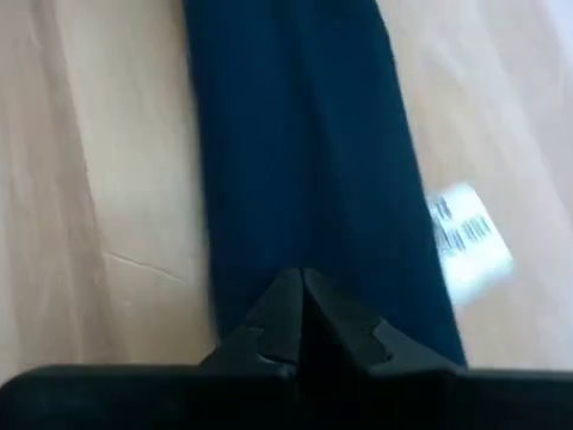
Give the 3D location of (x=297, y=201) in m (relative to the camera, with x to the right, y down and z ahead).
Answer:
(0.003, -0.004, 0.124)

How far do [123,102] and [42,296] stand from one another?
0.062 meters

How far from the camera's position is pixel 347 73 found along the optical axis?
14.3 cm

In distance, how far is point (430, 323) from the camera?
12.6 cm

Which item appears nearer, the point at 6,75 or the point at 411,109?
the point at 6,75

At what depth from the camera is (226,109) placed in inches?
4.95

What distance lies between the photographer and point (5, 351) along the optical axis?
0.093 meters

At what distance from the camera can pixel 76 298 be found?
0.332ft

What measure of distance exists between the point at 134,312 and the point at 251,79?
0.270ft

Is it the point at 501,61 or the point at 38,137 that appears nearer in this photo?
the point at 38,137

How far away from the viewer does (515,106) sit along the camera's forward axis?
0.177 meters

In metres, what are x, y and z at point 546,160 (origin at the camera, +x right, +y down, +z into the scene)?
(0.114, -0.024, 0.175)

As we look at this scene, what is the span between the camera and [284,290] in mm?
88

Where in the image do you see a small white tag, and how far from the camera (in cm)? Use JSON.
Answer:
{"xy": [469, 239], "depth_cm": 15.1}

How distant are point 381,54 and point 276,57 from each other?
4.4 centimetres

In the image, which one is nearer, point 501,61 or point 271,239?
point 271,239

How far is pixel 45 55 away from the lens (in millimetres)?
114
